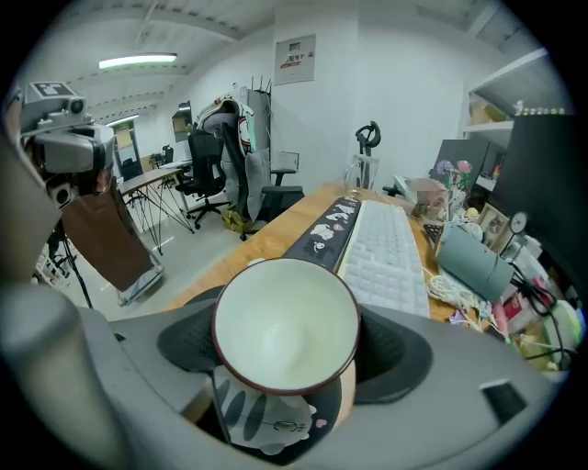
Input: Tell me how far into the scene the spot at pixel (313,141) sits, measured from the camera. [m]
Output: 1.309 m
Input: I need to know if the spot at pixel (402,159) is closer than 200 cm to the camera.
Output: yes
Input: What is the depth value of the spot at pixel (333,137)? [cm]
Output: 120.7 cm
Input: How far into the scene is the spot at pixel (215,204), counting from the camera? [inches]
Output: 69.9 in
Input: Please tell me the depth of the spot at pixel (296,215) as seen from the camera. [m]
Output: 0.368 m
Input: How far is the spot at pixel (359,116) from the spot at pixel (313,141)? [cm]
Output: 53.3 cm
